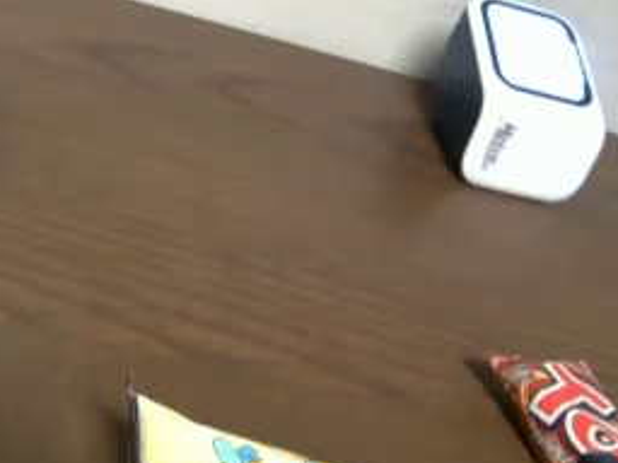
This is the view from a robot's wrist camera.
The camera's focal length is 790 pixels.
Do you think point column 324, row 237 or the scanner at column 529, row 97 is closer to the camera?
point column 324, row 237

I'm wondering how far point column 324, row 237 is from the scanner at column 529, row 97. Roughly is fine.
approximately 0.17 metres

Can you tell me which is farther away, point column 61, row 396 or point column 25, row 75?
point column 25, row 75

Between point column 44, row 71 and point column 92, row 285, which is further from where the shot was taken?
point column 44, row 71

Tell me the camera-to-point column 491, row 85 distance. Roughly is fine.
approximately 0.50 metres

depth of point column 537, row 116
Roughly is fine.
approximately 0.50 metres

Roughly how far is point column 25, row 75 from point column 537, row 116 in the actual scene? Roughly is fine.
approximately 0.31 metres

